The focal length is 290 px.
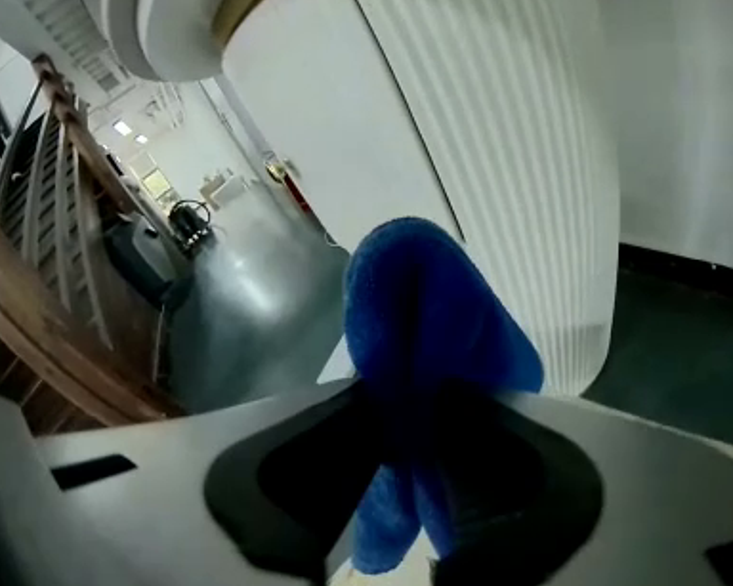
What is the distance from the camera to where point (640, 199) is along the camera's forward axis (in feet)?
1.323

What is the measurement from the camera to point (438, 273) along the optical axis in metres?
0.097

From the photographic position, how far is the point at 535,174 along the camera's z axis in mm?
174

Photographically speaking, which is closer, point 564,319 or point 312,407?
point 312,407

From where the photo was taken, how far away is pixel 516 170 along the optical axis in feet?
0.562

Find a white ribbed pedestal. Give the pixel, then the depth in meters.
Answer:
[499,107], 0.141 meters

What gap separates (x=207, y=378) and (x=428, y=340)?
135.4cm

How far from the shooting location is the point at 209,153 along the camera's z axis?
11.162ft

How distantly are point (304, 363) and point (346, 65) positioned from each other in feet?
3.126

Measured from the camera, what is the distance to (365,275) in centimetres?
9.9

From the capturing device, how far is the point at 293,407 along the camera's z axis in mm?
87

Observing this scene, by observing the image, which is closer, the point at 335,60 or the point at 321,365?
the point at 335,60

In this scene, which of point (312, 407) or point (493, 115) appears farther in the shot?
point (493, 115)

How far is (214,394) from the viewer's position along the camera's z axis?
1.115 m

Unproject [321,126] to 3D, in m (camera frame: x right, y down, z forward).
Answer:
(-0.035, -0.118, 0.185)

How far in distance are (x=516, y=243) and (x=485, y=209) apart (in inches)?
1.89

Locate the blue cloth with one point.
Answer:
(432, 310)

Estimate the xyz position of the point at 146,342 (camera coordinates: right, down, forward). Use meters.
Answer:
(-1.149, 0.295, 1.372)

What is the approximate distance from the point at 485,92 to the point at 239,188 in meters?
3.457
